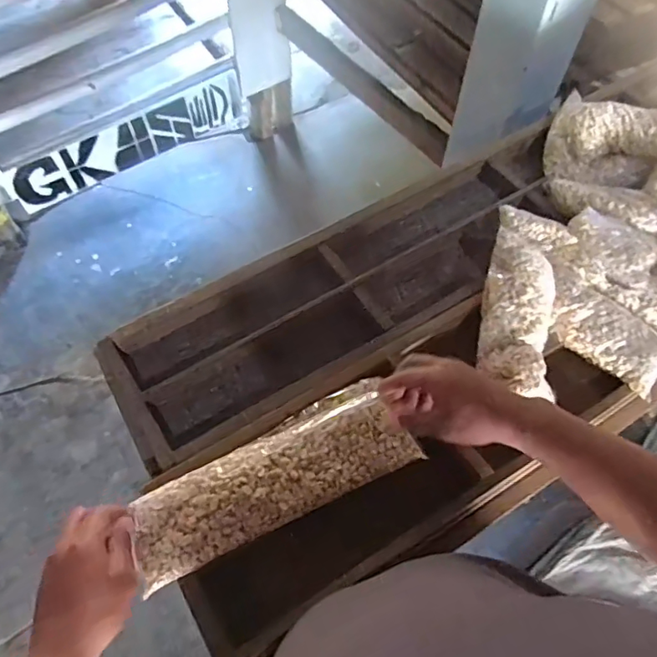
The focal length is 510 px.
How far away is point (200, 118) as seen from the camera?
190.2cm

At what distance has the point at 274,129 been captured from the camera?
2.241 m

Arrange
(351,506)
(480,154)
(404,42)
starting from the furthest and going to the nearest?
(404,42) → (480,154) → (351,506)

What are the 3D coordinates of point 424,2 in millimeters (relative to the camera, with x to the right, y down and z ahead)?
(287, -976, 1538)

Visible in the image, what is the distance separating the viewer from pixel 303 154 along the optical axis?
2.266 m

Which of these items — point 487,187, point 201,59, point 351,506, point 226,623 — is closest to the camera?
point 226,623

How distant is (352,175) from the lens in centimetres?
217.4

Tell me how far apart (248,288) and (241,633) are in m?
0.422

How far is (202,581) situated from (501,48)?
104.3 centimetres

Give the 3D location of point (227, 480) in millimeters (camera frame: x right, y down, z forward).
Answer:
(-103, 156, 527)

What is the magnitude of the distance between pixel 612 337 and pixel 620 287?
0.233ft

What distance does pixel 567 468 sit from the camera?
461 mm

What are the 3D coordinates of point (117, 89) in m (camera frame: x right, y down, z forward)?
(-1.001, -1.132, 2.434)

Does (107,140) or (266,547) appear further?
(107,140)

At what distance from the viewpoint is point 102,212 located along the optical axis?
199.3 centimetres

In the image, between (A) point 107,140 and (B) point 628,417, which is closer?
(B) point 628,417

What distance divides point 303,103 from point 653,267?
220.8 cm

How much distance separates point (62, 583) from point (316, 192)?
190.6cm

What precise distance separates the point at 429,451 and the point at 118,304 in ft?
4.910

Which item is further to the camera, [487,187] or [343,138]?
[343,138]

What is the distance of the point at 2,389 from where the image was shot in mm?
1664

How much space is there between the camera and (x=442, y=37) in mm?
1465

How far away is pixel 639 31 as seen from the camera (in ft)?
3.878
